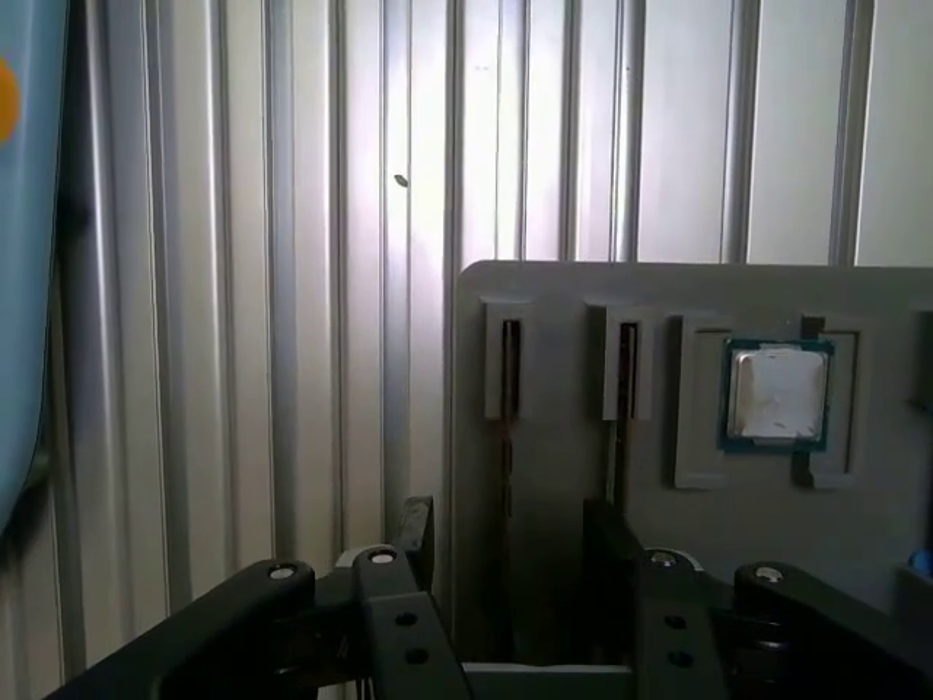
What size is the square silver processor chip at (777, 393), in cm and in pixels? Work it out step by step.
True span: about 3.2 cm
Opposite edges: (774, 442), (781, 346)
Span in pixels = sqrt((781 - 774)^2 + (442 - 346)^2) = 96 px
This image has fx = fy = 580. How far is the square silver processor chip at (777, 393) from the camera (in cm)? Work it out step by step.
Depth = focal length * true span / span in pixels = 580 * 3.2 / 96 = 19.3 cm
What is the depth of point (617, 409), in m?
0.19
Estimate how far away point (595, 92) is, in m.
0.20
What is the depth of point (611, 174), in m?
0.20
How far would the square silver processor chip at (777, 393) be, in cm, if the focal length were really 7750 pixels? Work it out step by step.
Depth = focal length * true span / span in pixels = 7750 * 3.2 / 96 = 258.3 cm
